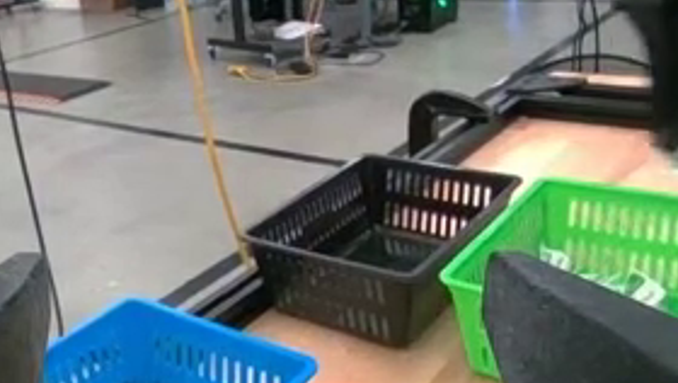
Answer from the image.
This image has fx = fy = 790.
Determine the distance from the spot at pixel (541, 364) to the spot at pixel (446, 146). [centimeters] Roughly 59.2 cm.
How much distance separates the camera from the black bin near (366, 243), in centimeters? Looks like 54.5 cm.
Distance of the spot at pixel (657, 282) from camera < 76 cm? yes
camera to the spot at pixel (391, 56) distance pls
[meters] About 3.808 m from the camera.
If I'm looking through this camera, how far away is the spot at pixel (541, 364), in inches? About 3.9 in.
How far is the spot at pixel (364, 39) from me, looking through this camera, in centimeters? About 395.2 cm from the camera.
